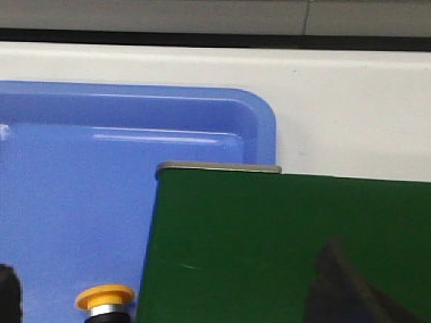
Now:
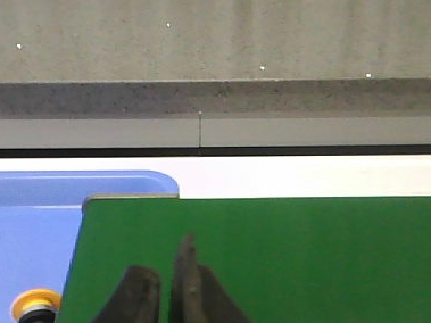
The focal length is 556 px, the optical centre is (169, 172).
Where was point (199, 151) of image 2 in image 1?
[303, 43]
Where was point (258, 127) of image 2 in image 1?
[389, 19]
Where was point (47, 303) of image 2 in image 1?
[118, 301]
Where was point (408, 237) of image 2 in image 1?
out of view
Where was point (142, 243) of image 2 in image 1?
[236, 249]
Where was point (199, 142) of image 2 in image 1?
[303, 30]
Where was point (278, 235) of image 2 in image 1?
[420, 251]
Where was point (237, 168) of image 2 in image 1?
[352, 75]
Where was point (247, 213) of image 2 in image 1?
[377, 205]
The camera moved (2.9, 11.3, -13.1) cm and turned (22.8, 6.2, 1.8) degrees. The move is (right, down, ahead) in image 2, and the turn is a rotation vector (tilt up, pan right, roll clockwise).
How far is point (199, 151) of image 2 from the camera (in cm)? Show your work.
Same point in image 1: (303, 43)
Lens distortion: small
Corrected for the turn = (303, 43) rotated by (-22.8, -6.2, -1.8) degrees = (238, 265)
Shift in y = 265 - 151 = 114 px
Pixels from centre = 265 - 172 = 93 px
Depth = (focal length * move down - pixels from centre * move ahead) / shift = (556 * 11.3 - 93 * (-13.1)) / 114 = (6282.8 - (-1218.3)) / 114 = 7501.1 / 114 = 65.8 cm
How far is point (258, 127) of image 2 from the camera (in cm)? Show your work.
Same point in image 1: (389, 19)
Lens distortion: small
Corrected for the turn = (389, 19) rotated by (-22.8, -6.2, -1.8) degrees = (315, 240)
Shift in y = 240 - 127 = 113 px
Pixels from centre = 240 - 172 = 68 px
Depth = (focal length * move down - pixels from centre * move ahead) / shift = (556 * 11.3 - 68 * (-13.1)) / 113 = (6282.8 - (-890.8)) / 113 = 7173.6 / 113 = 63.5 cm
